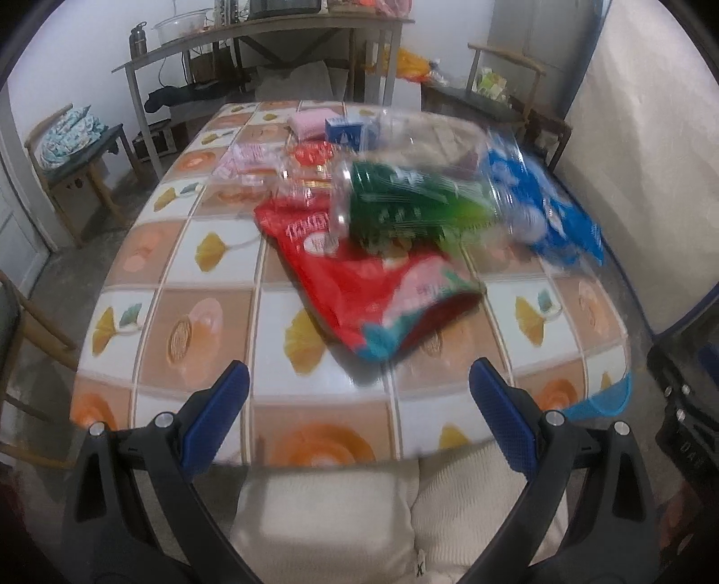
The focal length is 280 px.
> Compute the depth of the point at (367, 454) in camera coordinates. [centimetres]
Approx. 15.8 centimetres.
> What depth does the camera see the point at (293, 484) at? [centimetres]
Approx. 15.6 centimetres.
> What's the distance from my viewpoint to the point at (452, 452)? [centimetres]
Approx. 19.1 centimetres.
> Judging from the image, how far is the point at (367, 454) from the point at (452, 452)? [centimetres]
Approx. 8.4 centimetres.
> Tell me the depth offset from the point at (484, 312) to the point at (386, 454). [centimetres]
Approx. -6.7 centimetres.
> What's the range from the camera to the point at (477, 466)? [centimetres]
Approx. 17.6 centimetres.
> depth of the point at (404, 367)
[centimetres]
Approx. 19.3 centimetres.
